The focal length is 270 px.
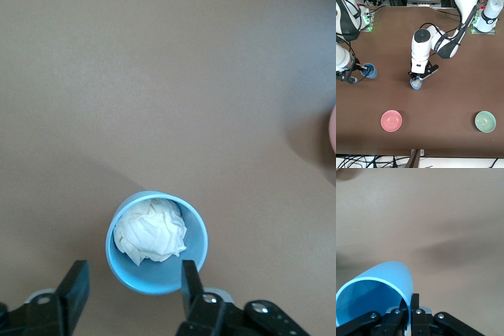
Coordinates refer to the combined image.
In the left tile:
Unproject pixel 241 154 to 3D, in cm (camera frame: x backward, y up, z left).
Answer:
(-33.1, 1.6, -8.8)

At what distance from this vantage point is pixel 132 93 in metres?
0.30

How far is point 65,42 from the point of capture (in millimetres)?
288

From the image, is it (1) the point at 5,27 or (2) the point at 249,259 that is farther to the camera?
(2) the point at 249,259

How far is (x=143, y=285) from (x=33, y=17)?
0.953 ft

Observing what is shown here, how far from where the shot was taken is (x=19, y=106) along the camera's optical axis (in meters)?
0.28

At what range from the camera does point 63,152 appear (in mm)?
292

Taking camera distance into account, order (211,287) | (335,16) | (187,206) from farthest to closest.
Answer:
(335,16), (211,287), (187,206)

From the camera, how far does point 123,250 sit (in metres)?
0.24

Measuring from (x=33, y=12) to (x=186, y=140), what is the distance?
0.21 m

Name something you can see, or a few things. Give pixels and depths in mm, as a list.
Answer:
- white paper wad [150, 231]: 238 mm

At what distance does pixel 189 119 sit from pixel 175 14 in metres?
0.12

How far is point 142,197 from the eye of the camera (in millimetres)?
225

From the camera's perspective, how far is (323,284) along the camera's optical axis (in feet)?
1.17

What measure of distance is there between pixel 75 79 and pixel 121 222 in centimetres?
16.7

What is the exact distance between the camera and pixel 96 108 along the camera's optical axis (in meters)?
0.30

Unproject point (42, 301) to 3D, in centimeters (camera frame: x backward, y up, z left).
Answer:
(-10.9, -5.6, 5.3)

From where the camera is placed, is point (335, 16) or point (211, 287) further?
point (335, 16)
